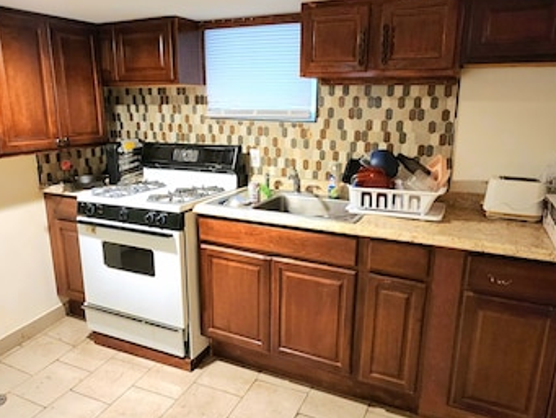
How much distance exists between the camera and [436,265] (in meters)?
1.98

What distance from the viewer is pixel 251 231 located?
2.33m

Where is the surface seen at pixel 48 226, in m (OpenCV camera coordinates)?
(-1.54, 0.12, 2.96)

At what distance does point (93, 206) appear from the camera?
2570 millimetres

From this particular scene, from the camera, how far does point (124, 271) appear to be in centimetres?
258

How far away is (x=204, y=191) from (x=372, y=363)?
140 cm

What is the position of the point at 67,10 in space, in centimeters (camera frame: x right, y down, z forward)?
(-117, -110, 247)

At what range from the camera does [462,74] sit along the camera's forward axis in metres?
2.33

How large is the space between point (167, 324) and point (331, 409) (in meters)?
1.00

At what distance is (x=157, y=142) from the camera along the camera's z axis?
3203mm

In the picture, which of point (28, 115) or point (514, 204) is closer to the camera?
point (514, 204)

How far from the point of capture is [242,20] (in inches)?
109

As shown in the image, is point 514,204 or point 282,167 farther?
point 282,167

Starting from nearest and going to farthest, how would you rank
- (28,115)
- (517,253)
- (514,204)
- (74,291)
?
(517,253) < (514,204) < (28,115) < (74,291)

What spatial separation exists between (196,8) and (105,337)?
6.71ft

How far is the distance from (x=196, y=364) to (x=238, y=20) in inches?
82.6

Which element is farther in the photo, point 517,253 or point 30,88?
point 30,88

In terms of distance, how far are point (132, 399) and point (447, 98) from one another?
2.28 m

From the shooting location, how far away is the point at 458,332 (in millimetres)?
1996

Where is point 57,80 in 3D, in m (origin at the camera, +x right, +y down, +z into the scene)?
(-1.34, -0.77, 2.69)

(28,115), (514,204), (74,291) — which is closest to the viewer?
(514,204)

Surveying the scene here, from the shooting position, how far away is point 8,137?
7.92ft

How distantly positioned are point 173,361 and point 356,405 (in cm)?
106
